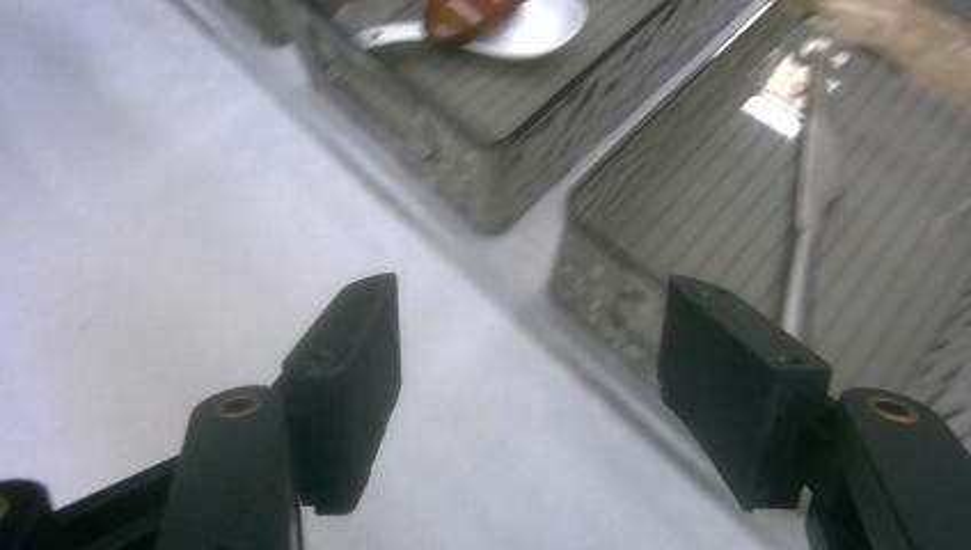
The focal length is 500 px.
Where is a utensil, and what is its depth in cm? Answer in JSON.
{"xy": [820, 186], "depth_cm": 25.7}
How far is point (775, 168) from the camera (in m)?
0.26
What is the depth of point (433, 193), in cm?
25.6
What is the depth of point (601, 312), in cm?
20.4
